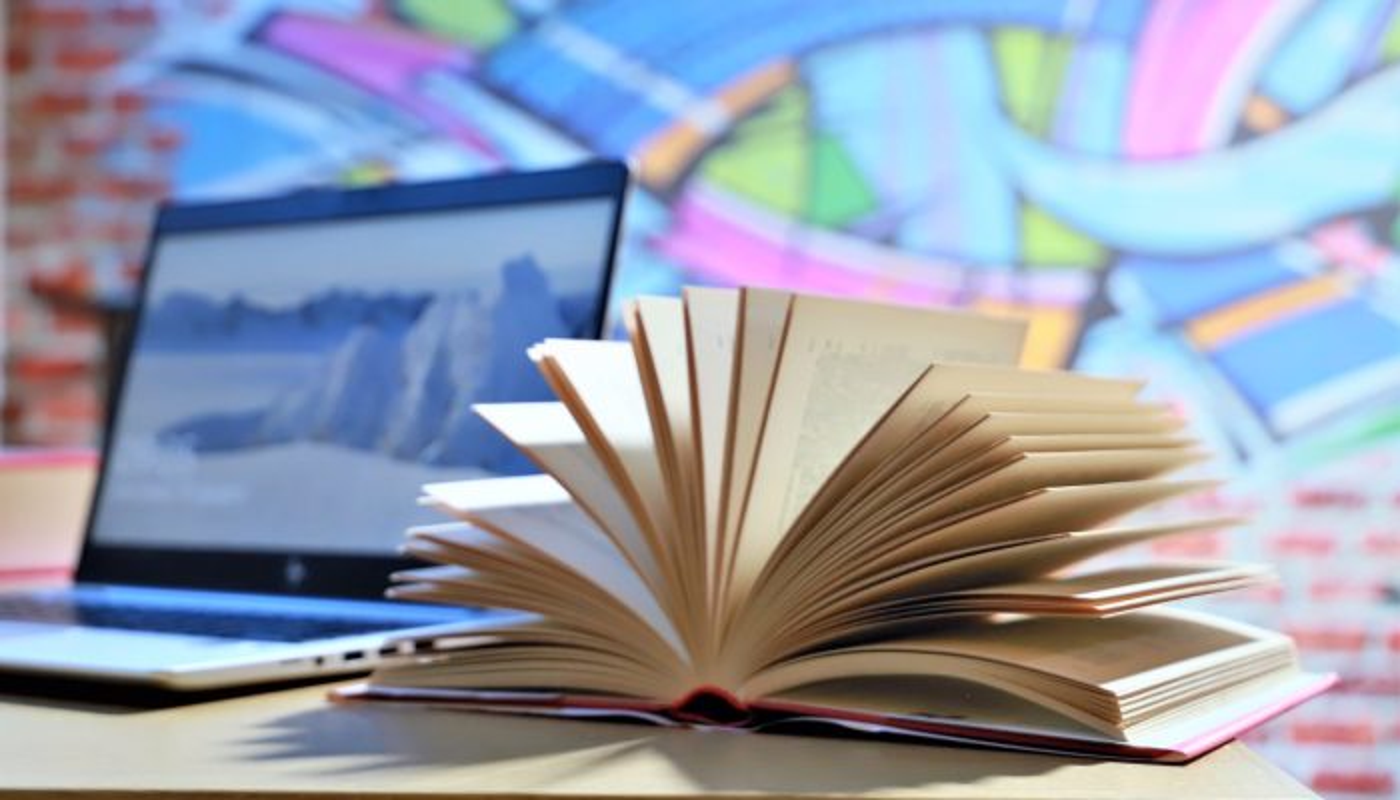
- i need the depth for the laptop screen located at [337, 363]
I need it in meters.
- 1.006 meters.
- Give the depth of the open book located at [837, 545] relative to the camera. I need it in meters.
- 0.747 meters.
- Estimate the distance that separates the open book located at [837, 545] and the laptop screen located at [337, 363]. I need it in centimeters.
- 33.2 centimeters.
